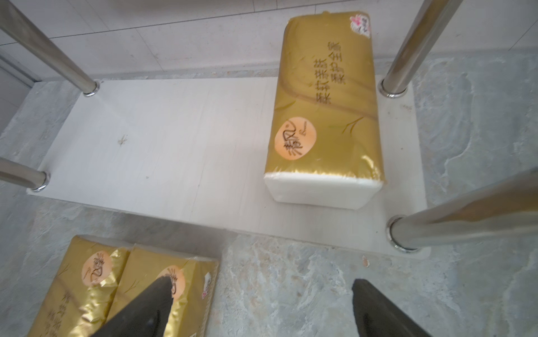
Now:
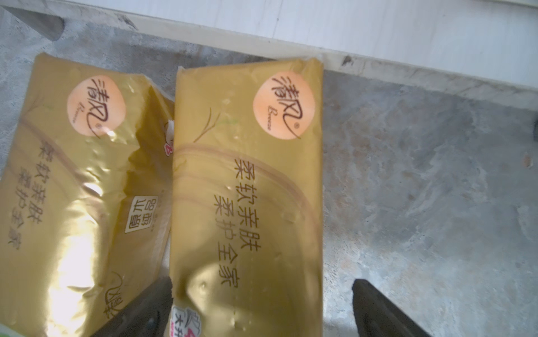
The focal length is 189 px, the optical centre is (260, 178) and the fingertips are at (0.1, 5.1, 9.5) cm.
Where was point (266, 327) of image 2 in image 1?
out of view
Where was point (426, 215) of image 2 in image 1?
[310, 307]
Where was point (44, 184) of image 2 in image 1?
[61, 317]
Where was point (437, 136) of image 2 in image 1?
[309, 249]
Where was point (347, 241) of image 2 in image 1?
[260, 334]
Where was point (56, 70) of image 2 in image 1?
[81, 249]
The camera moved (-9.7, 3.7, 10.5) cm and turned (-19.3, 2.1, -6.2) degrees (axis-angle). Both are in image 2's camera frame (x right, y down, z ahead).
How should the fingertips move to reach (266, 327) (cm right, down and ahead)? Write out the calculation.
In image 1: out of view, so can't triangulate
Depth ≈ 9.3 cm
Right of the camera ≈ 0.3 cm
Down from the camera ≈ 6.9 cm
From the fingertips = (right, down, depth) − fingertips = (0.3, 6.9, 9.3) − (0.1, 5.1, 9.5) = (0.2, 1.8, -0.2) cm
Between the fingers? maybe
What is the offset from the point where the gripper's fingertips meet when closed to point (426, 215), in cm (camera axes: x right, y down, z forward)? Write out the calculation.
In image 1: (310, 307)
Lens distortion: small
Without the rotation = (310, 307) rotated by (19.3, -2.1, 6.2) degrees = (287, 232)
Shift in x = 287 − 426 = -139 px
Pixels from centre = 287 − 260 = 27 px
Depth = (focal length × move right − pixels from centre × move ahead) ÷ shift = (189 × (-9.7) − 27 × 10.5) ÷ (-139) = (-1833.3 − 283.5) ÷ (-139) = -2116.8 ÷ (-139) = 15.2 cm
Right of the camera ≈ 13.4 cm
Down from the camera ≈ 2.8 cm
From the fingertips = (right, down, depth) − fingertips = (13.4, 2.8, 15.2) − (0.1, 5.1, 9.5) = (13.3, -2.3, 5.7) cm
Between the fingers? no
